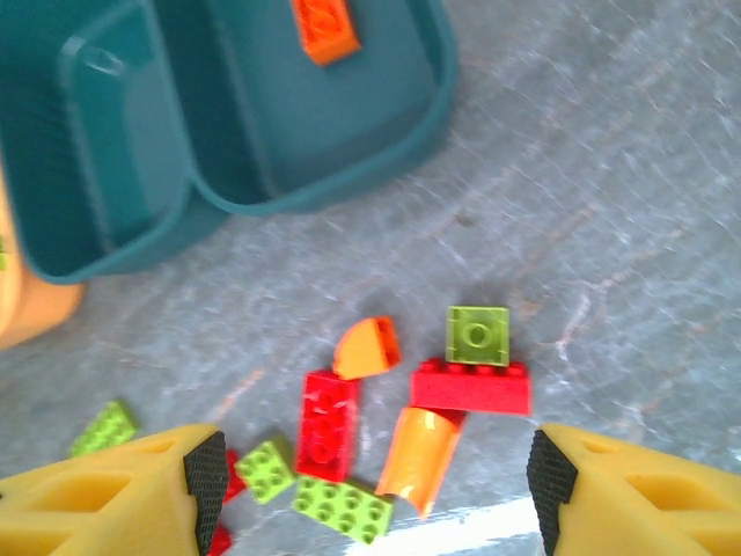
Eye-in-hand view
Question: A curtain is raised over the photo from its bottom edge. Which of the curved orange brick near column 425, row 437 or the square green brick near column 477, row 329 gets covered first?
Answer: the curved orange brick

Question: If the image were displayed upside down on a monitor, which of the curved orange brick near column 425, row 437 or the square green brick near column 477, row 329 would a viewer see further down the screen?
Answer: the square green brick

